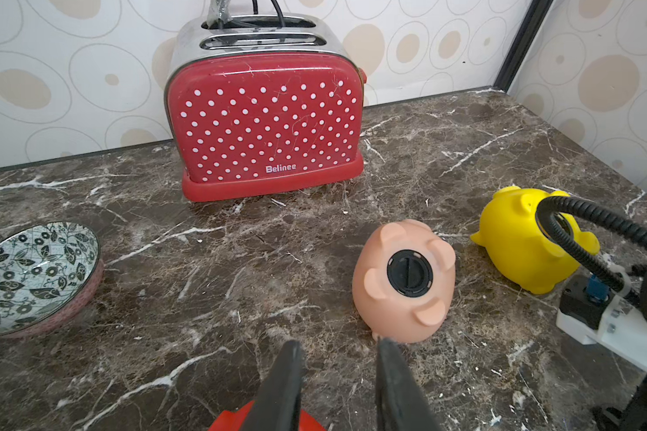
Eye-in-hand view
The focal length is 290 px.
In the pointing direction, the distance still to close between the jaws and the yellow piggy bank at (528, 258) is 20.1 centimeters.
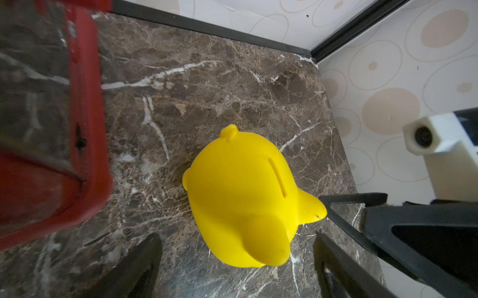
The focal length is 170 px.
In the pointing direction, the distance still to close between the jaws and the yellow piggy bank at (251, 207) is 2.6 centimeters.
